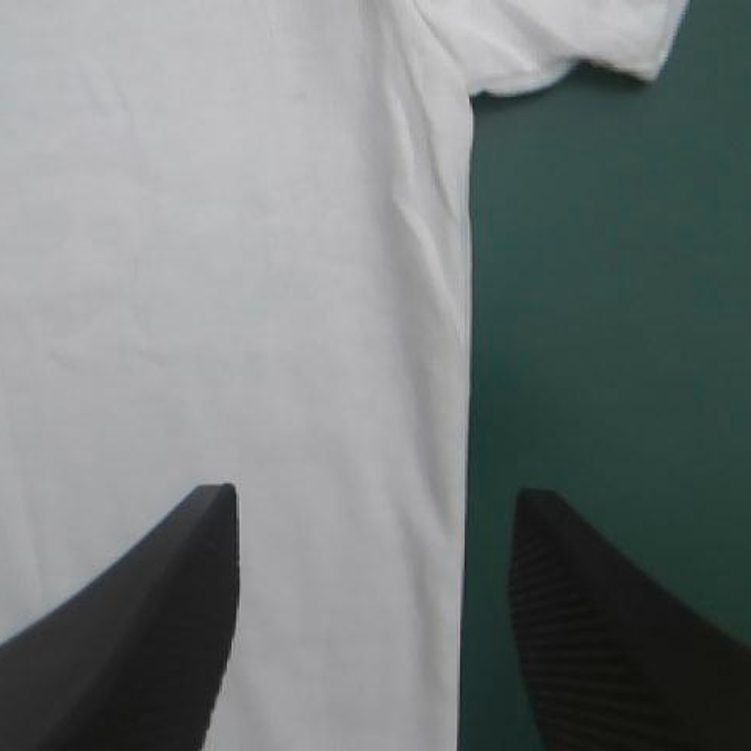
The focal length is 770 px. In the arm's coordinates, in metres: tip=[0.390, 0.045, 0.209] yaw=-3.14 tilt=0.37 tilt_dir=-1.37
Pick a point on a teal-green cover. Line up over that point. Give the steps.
Teal-green cover: pixel (681, 393)
Going straight down, the gripper lands at: (398, 438)
Error right in the image ≈ 0.088 m
Error up in the image ≈ 0.017 m
Image right, in the arm's axes = (cos(yaw), sin(yaw)) = (cos(-3.14), sin(-3.14)) = (-1.000, -0.002)
Image up, in the arm's axes = (-sin(yaw), cos(yaw)) = (0.002, -1.000)
Move = error right × image right + error up × image up = 0.088 × (-1.000, -0.002) + 0.017 × (0.002, -1.000) = (-0.088, -0.017) m
Target = tip + move = (0.390, 0.045) + (-0.088, -0.017) = (0.302, 0.028) m
Distance to move = √((-0.088)² + (-0.017)²) = 0.090 m
Lined up before the move (within 0.02 m)? 0.090 ≥ 0.02, so no
